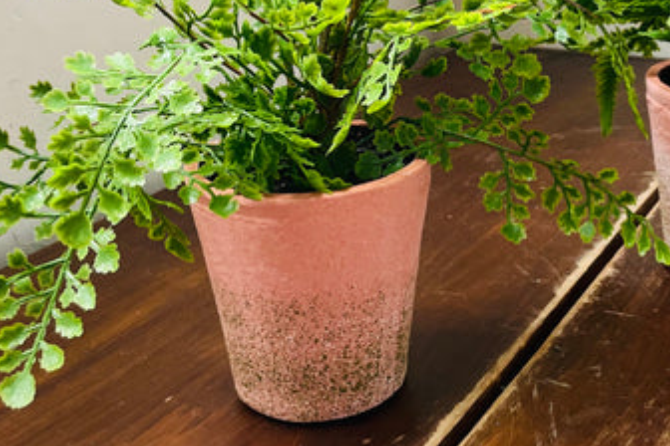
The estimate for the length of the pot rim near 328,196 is 4in.
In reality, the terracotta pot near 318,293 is 4in wide.
